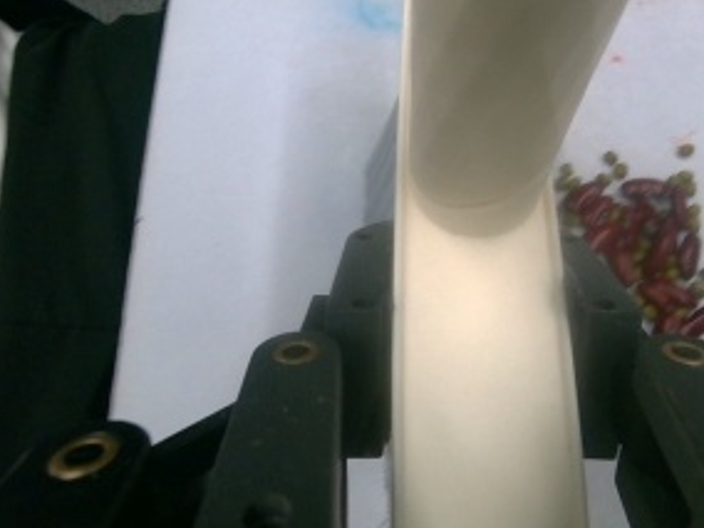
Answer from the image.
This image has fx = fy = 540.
depth of point (254, 273) (centimetres) ... 18.2
far object point (487, 459) vs point (663, 234) ... point (663, 234)
est. distance point (487, 459) to point (663, 234) (centimetres) ... 12.8
camera-to-point (417, 437) distance (centimetres) ... 7.7
point-to-point distance point (231, 308)–point (254, 273) (centimetres) ... 1.3
camera-to-point (120, 140) distance (centimetres) ... 28.2
